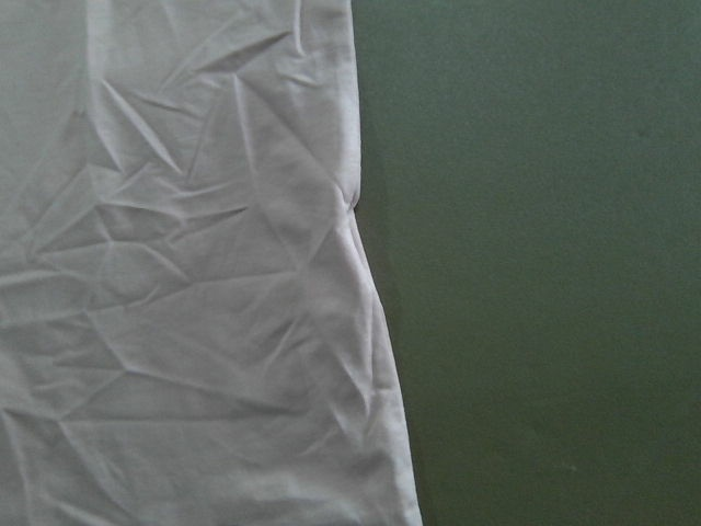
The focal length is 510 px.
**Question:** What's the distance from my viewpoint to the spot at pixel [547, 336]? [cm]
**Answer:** Estimated at 18.6 centimeters.

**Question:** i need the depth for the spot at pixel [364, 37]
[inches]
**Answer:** Roughly 8.1 inches from the viewpoint.

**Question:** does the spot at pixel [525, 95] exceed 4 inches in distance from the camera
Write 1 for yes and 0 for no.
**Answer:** 1

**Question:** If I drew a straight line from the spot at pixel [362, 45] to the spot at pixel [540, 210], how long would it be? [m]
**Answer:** Straight line: 0.097 meters.

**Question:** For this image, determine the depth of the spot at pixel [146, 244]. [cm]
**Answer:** 20.0 centimeters.

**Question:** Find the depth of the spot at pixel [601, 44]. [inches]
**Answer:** It's 7.8 inches away.

